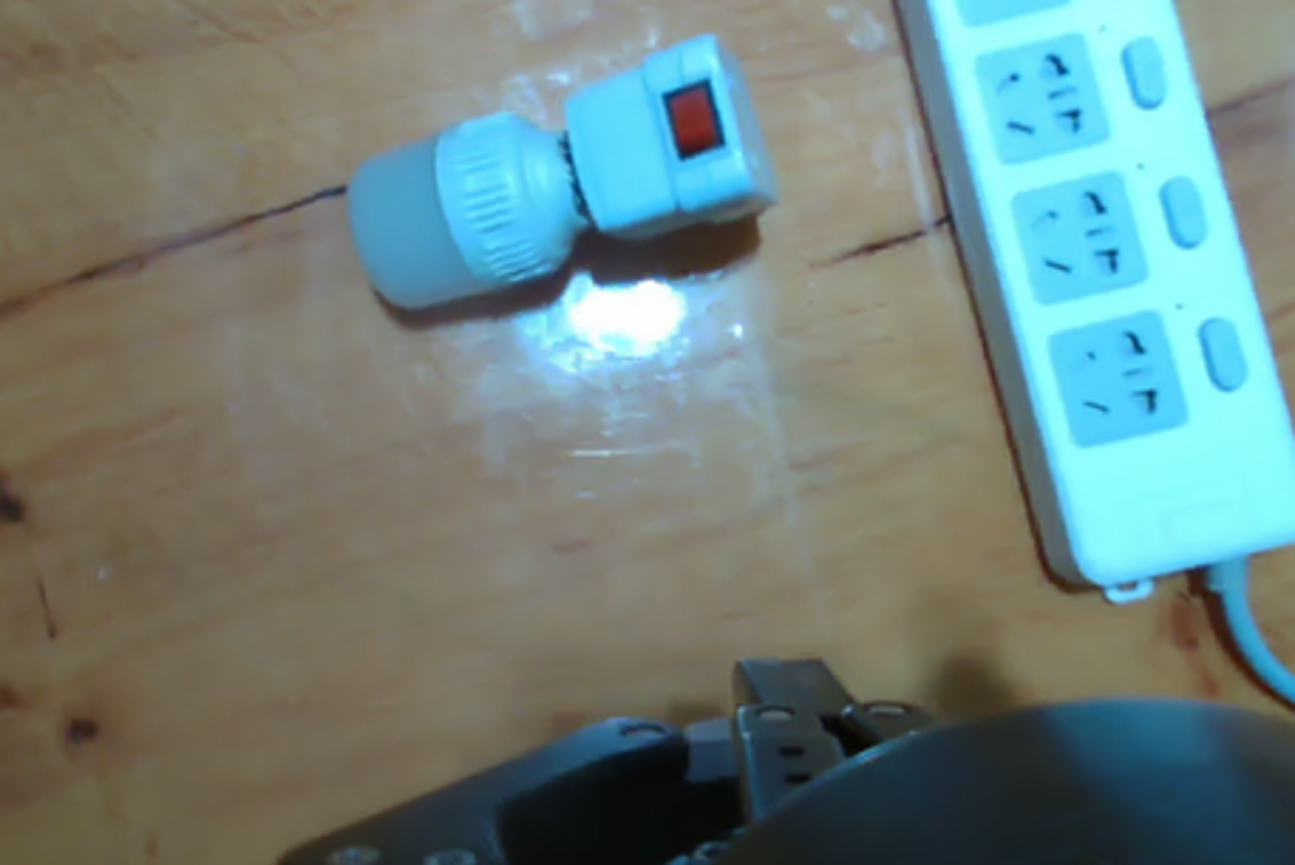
**If the robot pushed the red switch near (x=690, y=100) sideways toward the socket near (x=1078, y=233), would it push to the right or left, as seen by the camera?**
right

**Is this statement false or true: the red switch near (x=690, y=100) is not to the right of the socket near (x=1078, y=233)?**
true

